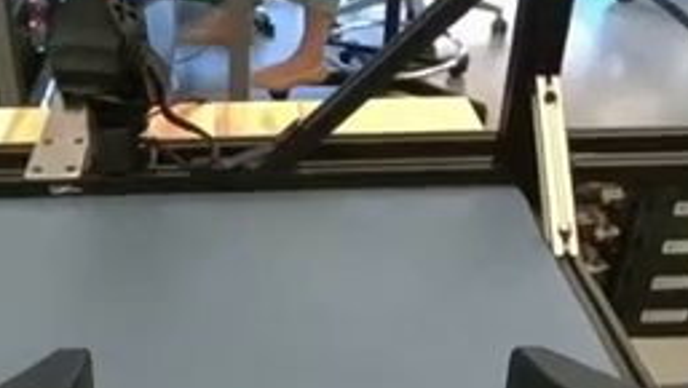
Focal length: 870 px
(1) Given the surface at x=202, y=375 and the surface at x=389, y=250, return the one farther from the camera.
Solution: the surface at x=389, y=250
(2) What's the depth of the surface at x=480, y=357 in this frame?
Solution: approx. 598 mm
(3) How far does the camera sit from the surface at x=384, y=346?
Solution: approx. 600 mm
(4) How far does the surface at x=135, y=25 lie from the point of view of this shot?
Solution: approx. 689 mm
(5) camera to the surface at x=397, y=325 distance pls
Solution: approx. 618 mm
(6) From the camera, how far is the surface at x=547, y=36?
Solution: approx. 743 mm
